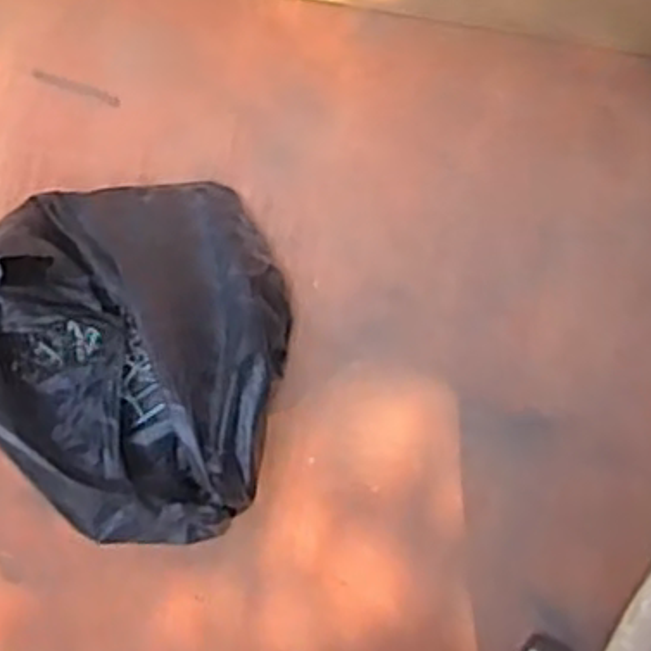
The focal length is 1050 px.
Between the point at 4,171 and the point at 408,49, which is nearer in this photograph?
the point at 408,49

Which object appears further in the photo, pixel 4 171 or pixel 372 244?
pixel 4 171

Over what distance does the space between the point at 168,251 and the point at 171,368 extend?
72 millimetres

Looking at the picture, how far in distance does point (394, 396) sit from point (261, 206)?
16.2 cm

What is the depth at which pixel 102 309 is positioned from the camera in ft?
2.308

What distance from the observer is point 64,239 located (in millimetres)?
704

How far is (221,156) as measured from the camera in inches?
29.41

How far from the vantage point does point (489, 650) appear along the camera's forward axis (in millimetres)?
696

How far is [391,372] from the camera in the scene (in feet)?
2.341

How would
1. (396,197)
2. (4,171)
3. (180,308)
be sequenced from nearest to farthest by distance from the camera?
(180,308) < (396,197) < (4,171)

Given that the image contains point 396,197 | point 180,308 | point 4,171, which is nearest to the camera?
point 180,308

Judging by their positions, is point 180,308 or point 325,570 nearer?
point 180,308

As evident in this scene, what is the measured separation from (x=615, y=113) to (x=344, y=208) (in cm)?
19.7

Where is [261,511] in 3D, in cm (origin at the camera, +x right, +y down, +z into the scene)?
(-4.3, 12.6, 72.9)

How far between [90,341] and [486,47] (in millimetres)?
346

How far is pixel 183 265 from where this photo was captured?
0.655 metres

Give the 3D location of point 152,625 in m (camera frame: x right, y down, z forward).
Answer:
(-0.117, 0.205, 0.745)

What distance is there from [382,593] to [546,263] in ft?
0.812

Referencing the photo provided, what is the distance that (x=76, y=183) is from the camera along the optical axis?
77.7 cm

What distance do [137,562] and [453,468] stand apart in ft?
0.756

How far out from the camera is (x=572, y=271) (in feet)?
2.274

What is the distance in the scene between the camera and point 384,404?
0.715 m

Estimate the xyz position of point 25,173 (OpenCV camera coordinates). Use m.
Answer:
(-0.222, -0.113, 0.792)
